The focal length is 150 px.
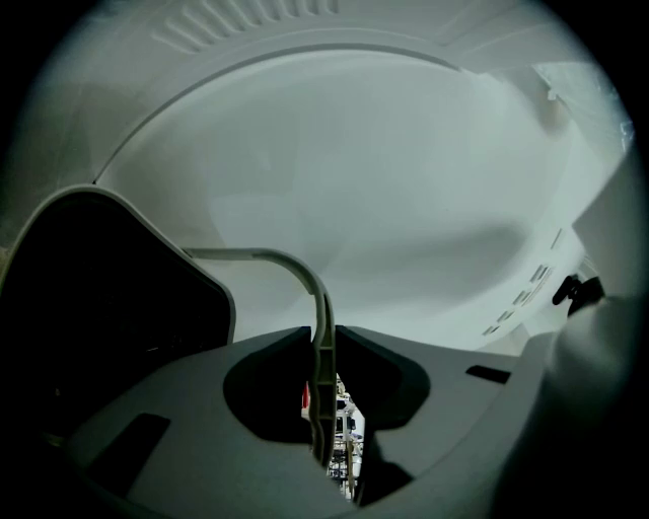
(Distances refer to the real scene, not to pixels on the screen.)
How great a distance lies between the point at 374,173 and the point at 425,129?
8.0 centimetres

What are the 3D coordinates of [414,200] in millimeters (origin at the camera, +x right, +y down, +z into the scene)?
(112, -72, 168)

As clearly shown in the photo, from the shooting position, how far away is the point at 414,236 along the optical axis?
19.9 centimetres

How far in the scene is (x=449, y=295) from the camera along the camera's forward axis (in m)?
0.289

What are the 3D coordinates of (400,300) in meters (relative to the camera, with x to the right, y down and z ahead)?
(0.155, 0.088, 0.287)

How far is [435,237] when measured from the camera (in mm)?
200

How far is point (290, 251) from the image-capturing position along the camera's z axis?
0.214 m

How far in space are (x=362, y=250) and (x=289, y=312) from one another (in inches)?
7.83

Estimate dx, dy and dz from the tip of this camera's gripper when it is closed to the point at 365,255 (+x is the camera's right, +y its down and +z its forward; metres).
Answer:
(0.053, -0.056, 0.109)

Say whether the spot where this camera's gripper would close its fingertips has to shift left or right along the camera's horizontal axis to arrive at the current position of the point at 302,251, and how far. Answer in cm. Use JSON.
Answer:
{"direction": "left", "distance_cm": 3.8}

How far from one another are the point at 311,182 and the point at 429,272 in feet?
0.800

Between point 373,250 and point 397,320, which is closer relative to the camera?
point 373,250

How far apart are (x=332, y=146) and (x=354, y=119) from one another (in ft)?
0.119

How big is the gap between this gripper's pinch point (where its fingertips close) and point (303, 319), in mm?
229

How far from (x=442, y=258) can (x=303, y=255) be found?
23.3 cm

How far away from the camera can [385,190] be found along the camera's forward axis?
0.534ft

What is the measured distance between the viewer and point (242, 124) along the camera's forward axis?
0.385 ft

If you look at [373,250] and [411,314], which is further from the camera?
[411,314]

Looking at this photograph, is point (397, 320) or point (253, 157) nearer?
point (253, 157)

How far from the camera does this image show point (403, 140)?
129 mm

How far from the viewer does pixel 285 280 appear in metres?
0.242

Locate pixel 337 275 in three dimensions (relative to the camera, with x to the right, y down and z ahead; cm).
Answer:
(2.1, 2.8, 24.0)

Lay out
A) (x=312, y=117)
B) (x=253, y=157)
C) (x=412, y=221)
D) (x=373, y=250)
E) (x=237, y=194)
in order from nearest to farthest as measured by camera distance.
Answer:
(x=312, y=117), (x=253, y=157), (x=237, y=194), (x=412, y=221), (x=373, y=250)

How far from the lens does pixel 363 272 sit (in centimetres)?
23.8

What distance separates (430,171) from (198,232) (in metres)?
0.326

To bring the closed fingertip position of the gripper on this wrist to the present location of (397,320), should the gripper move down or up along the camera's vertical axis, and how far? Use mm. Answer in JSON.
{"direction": "down", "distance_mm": 101}

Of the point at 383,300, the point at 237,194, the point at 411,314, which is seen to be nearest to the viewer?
the point at 237,194
